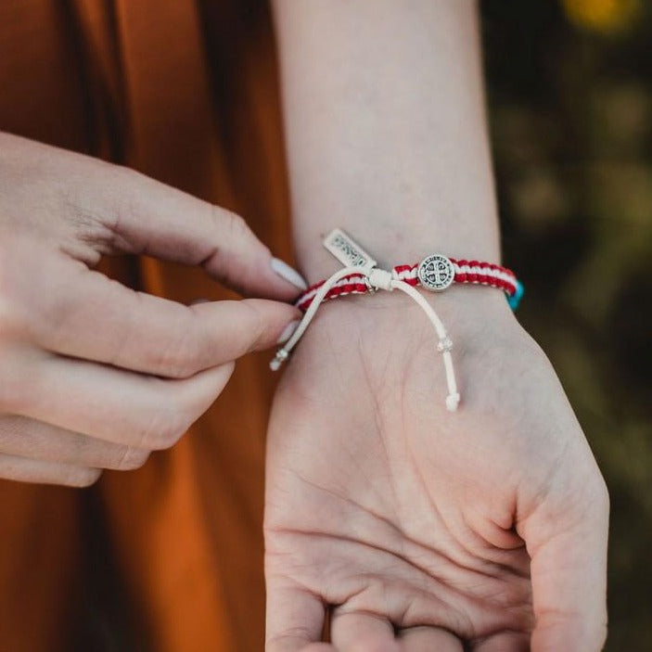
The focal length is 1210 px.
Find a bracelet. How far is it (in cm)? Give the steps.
Location: (405, 283)
Edges: (307, 290), (522, 294)
Apparent size = sqrt((522 - 307)**2 + (294 - 290)**2) = 215 px
Physical size ~ 5.8 cm
Depth = focal length * physical size / apparent size = 1210 * 5.8 / 215 = 32.6 cm
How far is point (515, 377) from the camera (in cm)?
30.4
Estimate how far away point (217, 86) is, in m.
0.361
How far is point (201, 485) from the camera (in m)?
0.357
